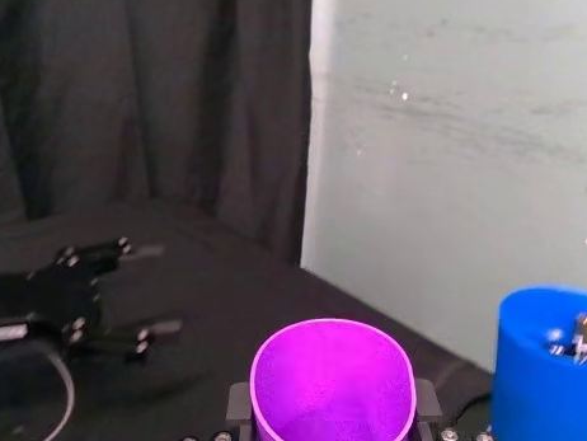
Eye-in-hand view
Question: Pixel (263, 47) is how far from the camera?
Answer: about 0.883 m

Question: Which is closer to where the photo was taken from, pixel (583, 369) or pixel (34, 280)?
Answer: pixel (583, 369)

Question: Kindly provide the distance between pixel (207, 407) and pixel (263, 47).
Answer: about 0.654 m

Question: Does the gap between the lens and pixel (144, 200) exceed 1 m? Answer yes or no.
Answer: no

